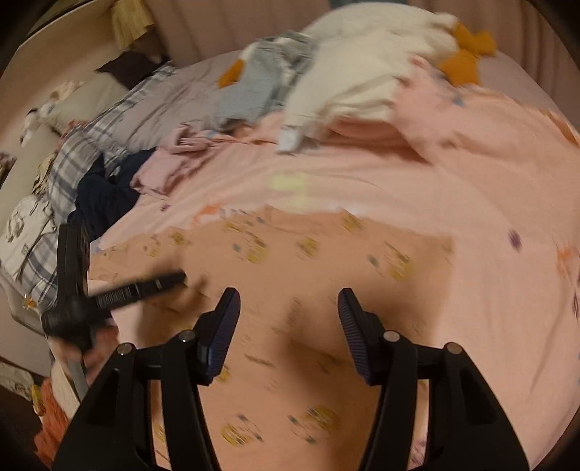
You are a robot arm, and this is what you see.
Does the camera see the navy garment seen at (105, 192) from a shorter distance than pixel (238, 61)? Answer in JSON.
=> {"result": true}
Would you say pixel (283, 243) or pixel (203, 344) is farther from the camera? Answer in JSON.
=> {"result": "pixel (283, 243)"}
Estimate the distance that separates the navy garment seen at (105, 192) and pixel (283, 243). Measure in centimeters. Answer in JSON.
=> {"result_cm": 47.0}
Estimate how far from the lens pixel (242, 48) is. Measure in centimeters. Answer in JSON.
=> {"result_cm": 85.7}
In this photo, does pixel (207, 311) lie less than 52 cm from the point the shot was taken from? Answer in JSON.
=> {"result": true}
